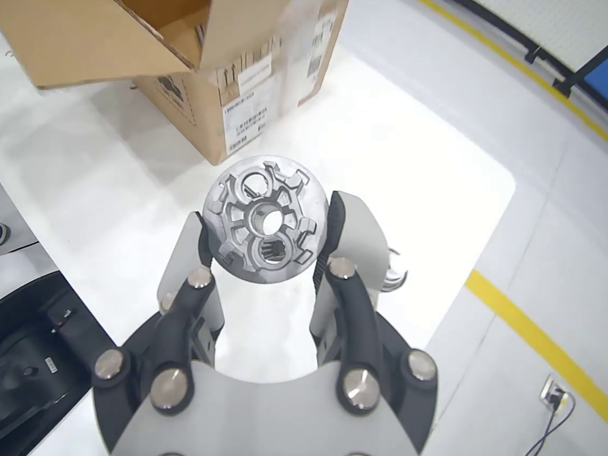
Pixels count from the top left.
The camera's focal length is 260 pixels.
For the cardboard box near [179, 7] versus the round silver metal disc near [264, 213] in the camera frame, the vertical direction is up.
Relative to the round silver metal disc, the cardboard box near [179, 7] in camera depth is farther.
